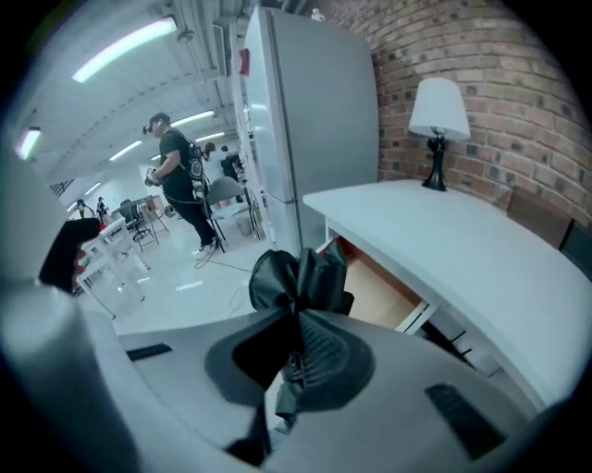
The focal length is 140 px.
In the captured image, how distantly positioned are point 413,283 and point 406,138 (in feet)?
2.34

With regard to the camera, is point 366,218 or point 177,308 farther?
point 177,308

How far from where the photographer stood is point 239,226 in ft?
6.08

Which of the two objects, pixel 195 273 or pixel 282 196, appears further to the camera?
pixel 195 273

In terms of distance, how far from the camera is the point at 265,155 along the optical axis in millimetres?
578

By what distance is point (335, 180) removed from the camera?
57.7 cm

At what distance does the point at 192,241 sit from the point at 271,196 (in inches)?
75.84

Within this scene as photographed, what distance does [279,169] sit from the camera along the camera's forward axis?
1.528ft

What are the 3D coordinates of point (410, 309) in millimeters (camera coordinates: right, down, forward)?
(274, 178, 262)

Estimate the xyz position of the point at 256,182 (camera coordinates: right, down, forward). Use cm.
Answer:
(-29.4, -39.5, 95.1)

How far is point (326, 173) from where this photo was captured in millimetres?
544

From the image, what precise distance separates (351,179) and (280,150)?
36.2cm

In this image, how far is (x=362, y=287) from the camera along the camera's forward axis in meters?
0.37

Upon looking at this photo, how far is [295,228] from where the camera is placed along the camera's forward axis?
0.61 metres

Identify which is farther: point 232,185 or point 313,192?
point 232,185

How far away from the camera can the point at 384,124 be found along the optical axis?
0.55m

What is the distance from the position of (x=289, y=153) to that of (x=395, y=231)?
0.43 m

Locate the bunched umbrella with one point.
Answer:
(299, 280)
